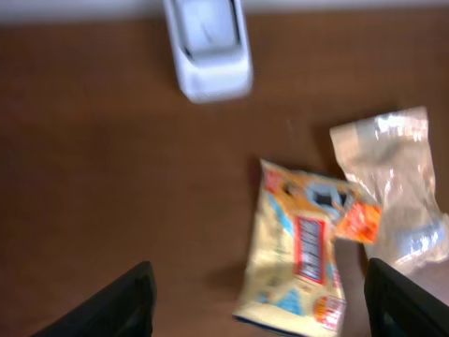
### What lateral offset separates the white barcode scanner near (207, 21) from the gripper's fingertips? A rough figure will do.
7 centimeters left.

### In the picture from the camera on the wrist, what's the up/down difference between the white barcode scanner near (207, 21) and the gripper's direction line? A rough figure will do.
Nudge it 7 centimeters up.

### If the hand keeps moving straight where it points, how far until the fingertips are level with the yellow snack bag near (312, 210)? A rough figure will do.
Roughly 24 centimeters.

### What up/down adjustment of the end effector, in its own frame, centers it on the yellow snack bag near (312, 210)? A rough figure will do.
In the end effector's frame, the vertical correction needed to align with the yellow snack bag near (312, 210) is 14 centimeters down.

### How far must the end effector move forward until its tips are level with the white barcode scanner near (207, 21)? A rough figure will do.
The white barcode scanner near (207, 21) is 34 centimeters ahead.

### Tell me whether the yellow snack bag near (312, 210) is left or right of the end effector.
I'm going with right.

